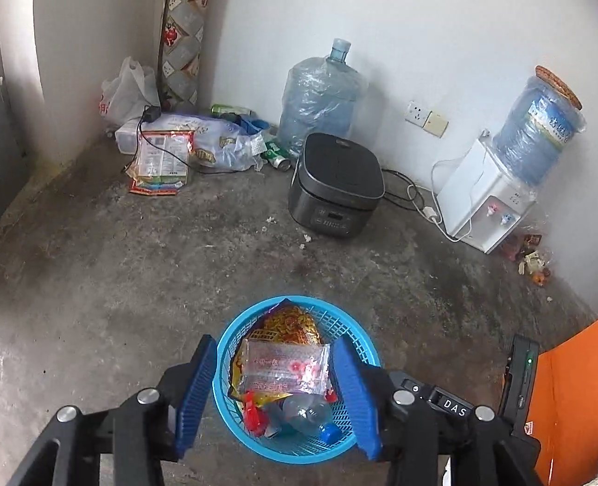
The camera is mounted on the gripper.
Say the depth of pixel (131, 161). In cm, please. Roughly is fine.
Its depth is about 83 centimeters.
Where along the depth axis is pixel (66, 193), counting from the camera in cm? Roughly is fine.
68 centimeters or so.
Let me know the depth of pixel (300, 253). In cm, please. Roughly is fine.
I'd say 77 centimeters.
